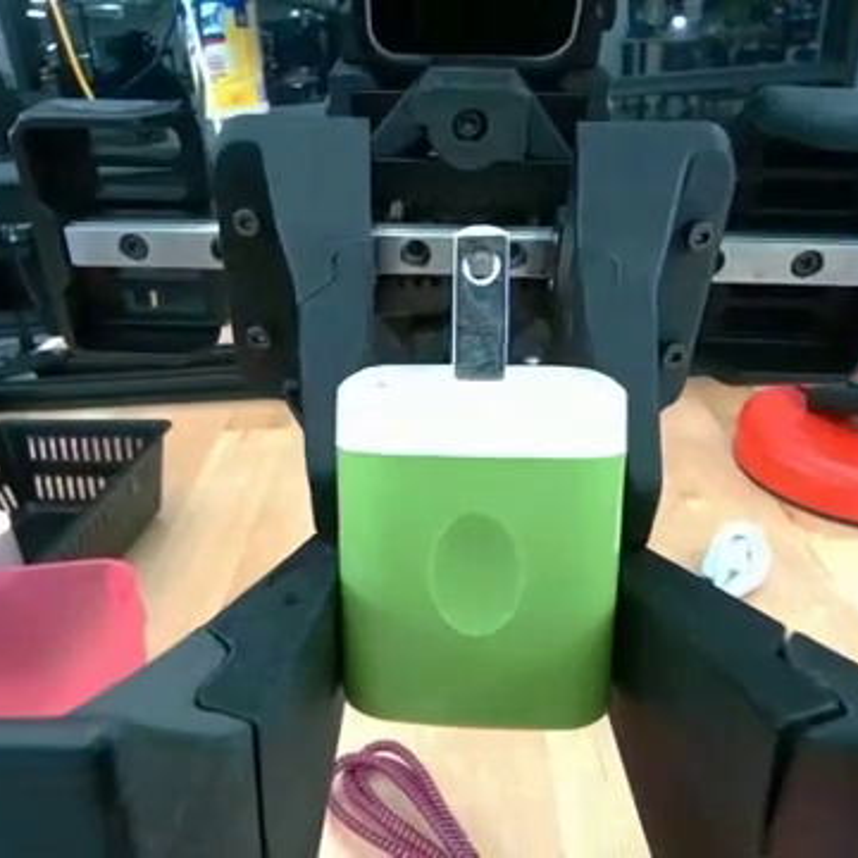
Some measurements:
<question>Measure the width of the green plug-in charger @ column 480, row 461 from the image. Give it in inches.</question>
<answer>1.2 in.</answer>
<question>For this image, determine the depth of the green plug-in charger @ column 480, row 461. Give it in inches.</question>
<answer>3.3 in.</answer>
